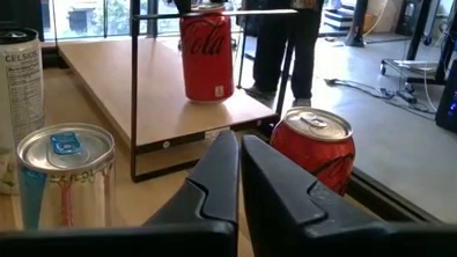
Ignore everything else; how wide is the red cola can at (206, 30) (m)?
0.060 m.
Report the longest visible dimension of the red cola can at (206, 30). Use m.
0.123 m.
What's the depth to the white can at (5, 48) (m)?
0.312 m.
